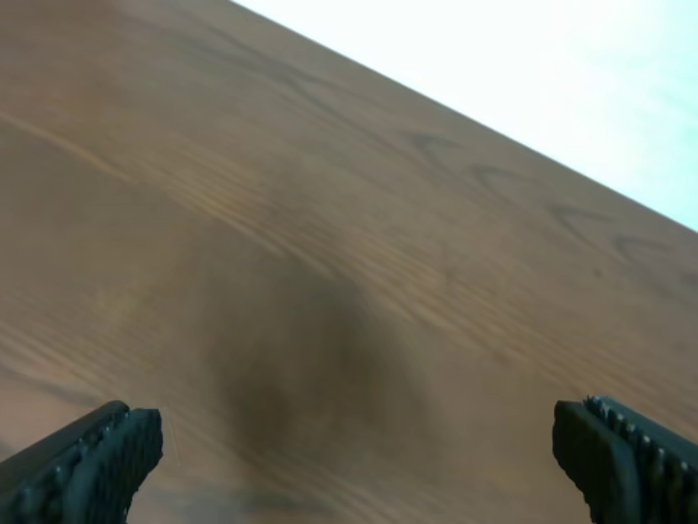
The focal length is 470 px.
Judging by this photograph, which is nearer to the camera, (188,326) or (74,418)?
(74,418)

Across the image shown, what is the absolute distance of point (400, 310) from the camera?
0.454 m

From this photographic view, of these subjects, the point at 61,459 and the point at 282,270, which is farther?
the point at 282,270

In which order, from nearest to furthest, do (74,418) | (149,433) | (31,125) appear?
1. (149,433)
2. (74,418)
3. (31,125)

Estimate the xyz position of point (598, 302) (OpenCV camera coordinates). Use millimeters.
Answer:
(285, 46, 532)

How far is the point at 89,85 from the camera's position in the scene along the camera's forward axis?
1.664 ft

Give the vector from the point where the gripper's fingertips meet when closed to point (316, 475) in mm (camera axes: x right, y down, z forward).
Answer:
(-25, 126, 258)

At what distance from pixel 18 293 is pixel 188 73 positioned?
0.320 m

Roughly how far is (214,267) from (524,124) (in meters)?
0.464

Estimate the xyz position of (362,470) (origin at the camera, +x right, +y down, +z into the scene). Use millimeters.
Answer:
(11, 161, 364)

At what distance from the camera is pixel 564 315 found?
1.664 feet

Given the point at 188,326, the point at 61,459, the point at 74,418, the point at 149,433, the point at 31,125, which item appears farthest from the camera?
the point at 31,125

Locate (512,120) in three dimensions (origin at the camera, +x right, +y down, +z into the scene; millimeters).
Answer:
(225, -196, 645)

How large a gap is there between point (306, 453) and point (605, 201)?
20.99 inches

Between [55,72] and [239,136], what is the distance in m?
0.203

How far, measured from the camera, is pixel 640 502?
0.238 ft

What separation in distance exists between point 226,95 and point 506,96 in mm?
362

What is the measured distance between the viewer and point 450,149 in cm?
61.3

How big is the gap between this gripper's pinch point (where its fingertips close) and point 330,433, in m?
0.296

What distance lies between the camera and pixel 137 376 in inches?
14.13

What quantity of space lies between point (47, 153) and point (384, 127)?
0.371 meters

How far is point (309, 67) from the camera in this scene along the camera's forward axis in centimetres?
62.9

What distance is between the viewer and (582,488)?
0.089 m

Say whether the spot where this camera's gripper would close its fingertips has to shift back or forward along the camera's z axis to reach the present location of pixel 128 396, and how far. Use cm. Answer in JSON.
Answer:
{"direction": "forward", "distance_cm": 25.4}

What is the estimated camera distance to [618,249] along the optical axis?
1.946 ft

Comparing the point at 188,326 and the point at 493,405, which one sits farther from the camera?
the point at 493,405

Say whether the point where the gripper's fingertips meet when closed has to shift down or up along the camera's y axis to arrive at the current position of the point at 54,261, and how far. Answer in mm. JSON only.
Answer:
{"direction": "up", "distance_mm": 34}
